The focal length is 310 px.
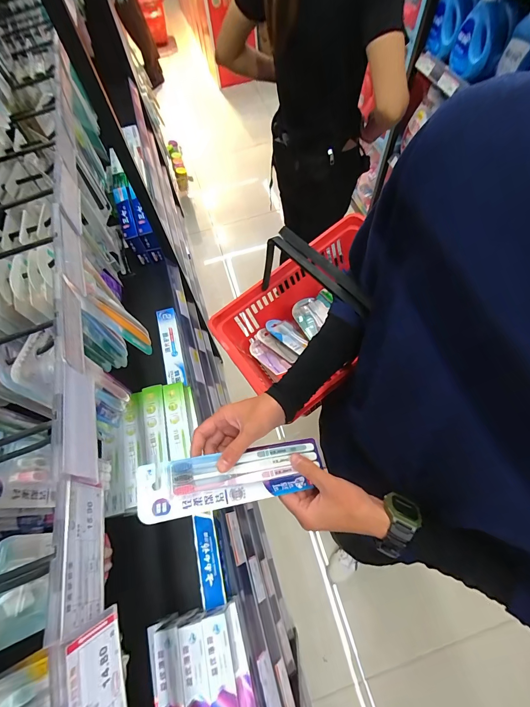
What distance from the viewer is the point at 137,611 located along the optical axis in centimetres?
63.4

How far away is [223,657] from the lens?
1.555 ft

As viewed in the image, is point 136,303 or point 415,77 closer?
point 136,303

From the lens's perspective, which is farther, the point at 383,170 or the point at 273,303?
the point at 383,170

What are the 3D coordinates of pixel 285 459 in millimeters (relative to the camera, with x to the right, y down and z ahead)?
(27, 138, 401)

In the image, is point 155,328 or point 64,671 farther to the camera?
point 155,328

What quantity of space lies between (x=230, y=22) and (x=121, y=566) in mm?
1351

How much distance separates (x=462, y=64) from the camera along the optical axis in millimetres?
1046

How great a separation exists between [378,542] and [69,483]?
325 mm

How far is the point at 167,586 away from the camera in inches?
27.00

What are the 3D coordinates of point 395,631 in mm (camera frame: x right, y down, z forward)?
(506, 1076, 1177)

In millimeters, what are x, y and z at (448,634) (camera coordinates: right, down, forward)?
(686, 1049, 1134)

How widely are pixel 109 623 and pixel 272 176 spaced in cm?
132.0

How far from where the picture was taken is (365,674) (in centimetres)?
107.1

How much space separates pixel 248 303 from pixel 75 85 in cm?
57.7

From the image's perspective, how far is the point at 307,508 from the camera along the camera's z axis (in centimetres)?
37.0

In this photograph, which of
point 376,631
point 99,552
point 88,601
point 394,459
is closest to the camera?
point 88,601

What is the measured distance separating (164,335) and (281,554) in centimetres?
107.8

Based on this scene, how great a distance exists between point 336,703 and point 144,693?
3.048 ft

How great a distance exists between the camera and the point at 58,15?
485 mm

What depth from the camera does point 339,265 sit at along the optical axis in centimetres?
75.6

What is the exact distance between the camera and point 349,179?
1031 mm

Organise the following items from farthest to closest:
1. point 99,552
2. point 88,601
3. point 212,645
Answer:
point 212,645 → point 99,552 → point 88,601
